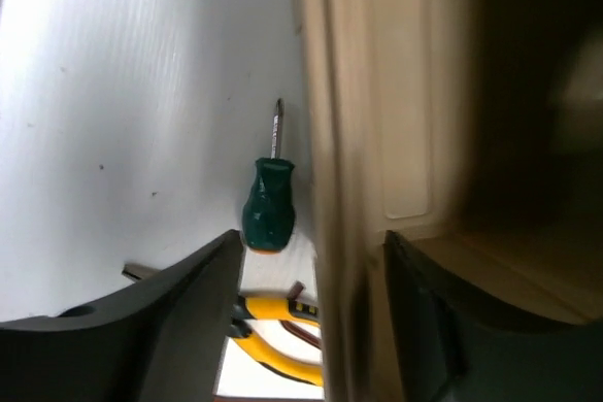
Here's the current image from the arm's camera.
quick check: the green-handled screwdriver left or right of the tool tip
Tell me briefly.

To line up with the green-handled screwdriver, the gripper must shift left.

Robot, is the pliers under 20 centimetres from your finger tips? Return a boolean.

true

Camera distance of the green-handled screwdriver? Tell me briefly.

The distance between the lens and the green-handled screwdriver is 24.8 centimetres.

